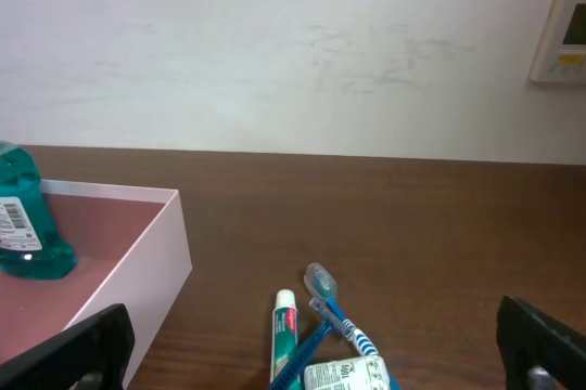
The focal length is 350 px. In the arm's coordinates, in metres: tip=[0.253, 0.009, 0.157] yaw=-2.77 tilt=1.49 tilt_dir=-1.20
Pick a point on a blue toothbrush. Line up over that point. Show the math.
Blue toothbrush: pixel (319, 282)
Spot straight below the gripper: below the image
Offset right in the image ≈ 0.021 m
Offset up in the image ≈ 0.175 m
Image right, in the arm's axes = (cos(yaw), sin(yaw)) = (cos(-2.77), sin(-2.77)) = (-0.932, -0.363)
Image up, in the arm's axes = (-sin(yaw), cos(yaw)) = (0.363, -0.932)
Move = offset right · image right + offset up · image up = 0.021 · (-0.932, -0.363) + 0.175 · (0.363, -0.932) = (0.044, -0.171) m
New position = tip + move = (0.253, 0.009) + (0.044, -0.171) = (0.297, -0.162) m
Length of the move = √(0.044² + (-0.171)²) = 0.177 m
Lined up to begin with (within 0.02 m)? 0.177 ≥ 0.02, so no
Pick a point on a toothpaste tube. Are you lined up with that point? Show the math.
Toothpaste tube: pixel (285, 332)
Spot straight below the gripper: below the image
Offset right in the image ≈ -0.007 m
Offset up in the image ≈ 0.117 m
Image right, in the arm's axes = (cos(yaw), sin(yaw)) = (cos(-2.77), sin(-2.77)) = (-0.932, -0.363)
Image up, in the arm's axes = (-sin(yaw), cos(yaw)) = (0.363, -0.932)
Move = offset right · image right + offset up · image up = -0.007 · (-0.932, -0.363) + 0.117 · (0.363, -0.932) = (0.049, -0.107) m
New position = tip + move = (0.253, 0.009) + (0.049, -0.107) = (0.302, -0.098) m
Length of the move = √(0.049² + (-0.107)²) = 0.118 m
Lined up (within 0.02 m)? 0.118 ≥ 0.02, so no
